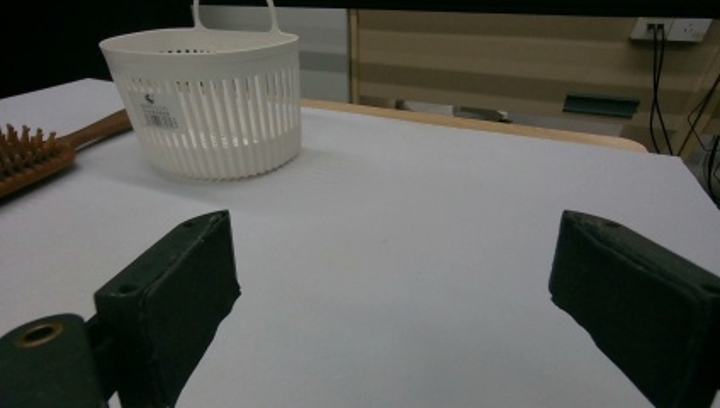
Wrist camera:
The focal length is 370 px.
1. At what distance from the camera does the spot at pixel (654, 192) appear? Report lengths in centimeters. Answer in a sentence.
The depth of the spot at pixel (654, 192) is 28.4 cm.
2. What is the depth value of the spot at pixel (253, 109)? Report lengths in centimeters. Answer in a sentence.
The camera depth at the spot at pixel (253, 109) is 28.0 cm.
3. How far apart, point to point, are the spot at pixel (201, 68) and the spot at pixel (184, 242)? Report lengths in centimeters. Answer in a sentence.
Between the spot at pixel (201, 68) and the spot at pixel (184, 242), the distance is 21.5 cm.
